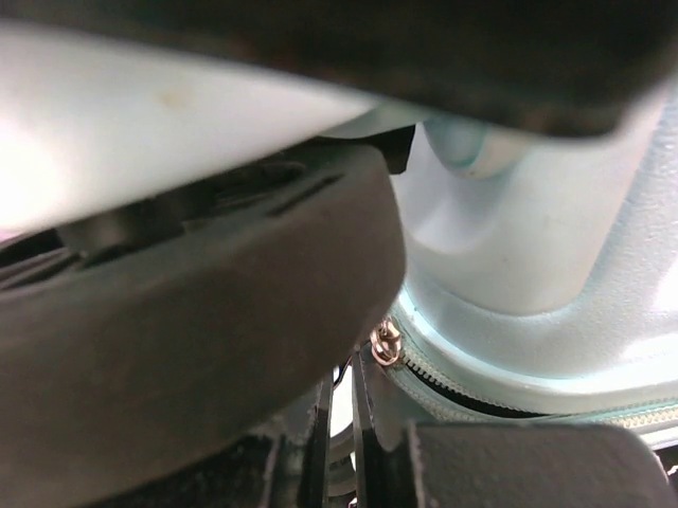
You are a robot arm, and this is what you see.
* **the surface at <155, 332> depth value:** 4.6 cm
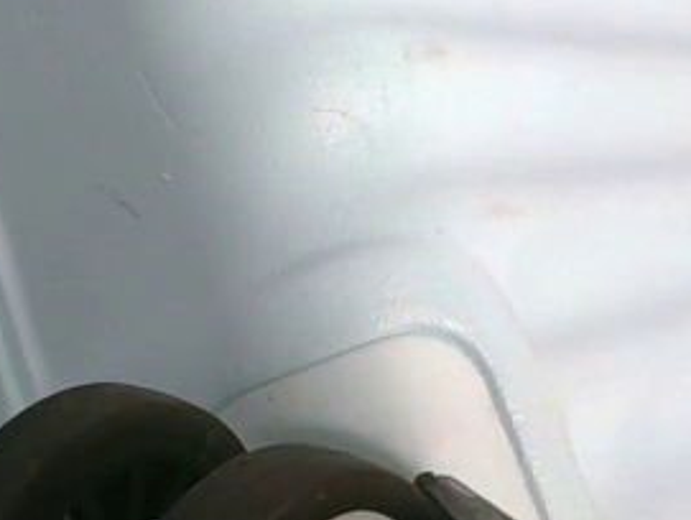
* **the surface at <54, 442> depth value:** 11.4 cm
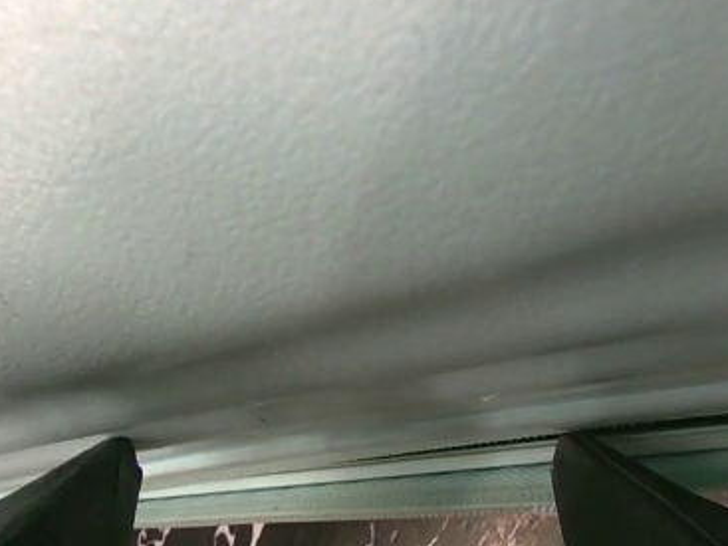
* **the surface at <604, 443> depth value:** 12.9 cm
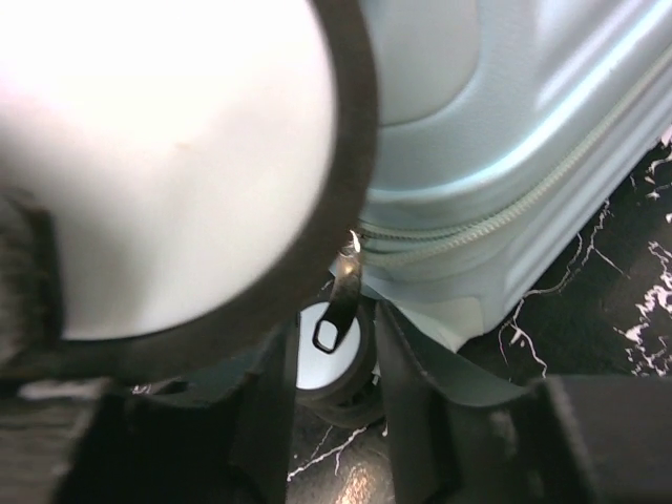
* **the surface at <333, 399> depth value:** 18.3 cm
